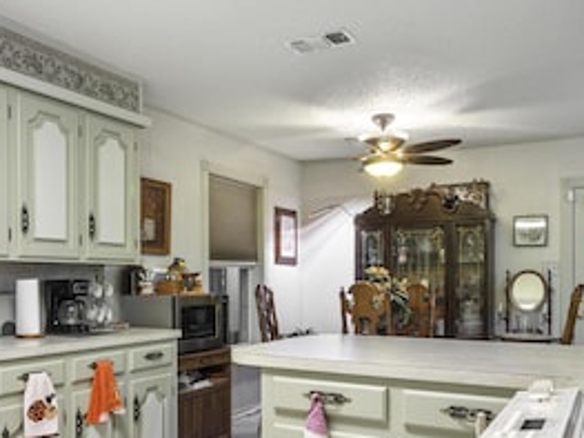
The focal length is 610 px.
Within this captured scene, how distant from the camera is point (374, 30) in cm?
313

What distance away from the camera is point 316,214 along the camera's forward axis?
635 centimetres

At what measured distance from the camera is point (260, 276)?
219 inches

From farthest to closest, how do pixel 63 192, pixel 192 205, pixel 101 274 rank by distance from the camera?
pixel 192 205
pixel 101 274
pixel 63 192

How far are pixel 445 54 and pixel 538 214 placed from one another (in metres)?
2.53

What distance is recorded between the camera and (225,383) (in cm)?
421

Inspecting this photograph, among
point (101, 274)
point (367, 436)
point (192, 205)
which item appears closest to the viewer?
point (367, 436)

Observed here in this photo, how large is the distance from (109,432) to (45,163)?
4.63ft

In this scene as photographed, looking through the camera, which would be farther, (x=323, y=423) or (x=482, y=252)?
(x=482, y=252)

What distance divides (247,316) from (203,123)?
1.78 metres

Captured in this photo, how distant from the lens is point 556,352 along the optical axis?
7.39ft

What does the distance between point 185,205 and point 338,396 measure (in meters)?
2.83

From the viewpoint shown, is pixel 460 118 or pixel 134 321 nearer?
pixel 134 321

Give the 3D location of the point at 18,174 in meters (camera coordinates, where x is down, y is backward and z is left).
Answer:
(-0.21, -2.92, 1.34)

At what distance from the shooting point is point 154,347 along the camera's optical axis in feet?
10.9

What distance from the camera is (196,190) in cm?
471

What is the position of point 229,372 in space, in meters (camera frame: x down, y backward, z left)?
(1.11, -4.24, 0.46)

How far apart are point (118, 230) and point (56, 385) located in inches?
42.9

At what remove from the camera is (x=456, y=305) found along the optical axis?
5.38 meters

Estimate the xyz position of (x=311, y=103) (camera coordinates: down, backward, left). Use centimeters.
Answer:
(-77, -431, -12)

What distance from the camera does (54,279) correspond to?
340 centimetres

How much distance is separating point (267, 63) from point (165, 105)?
3.50 feet
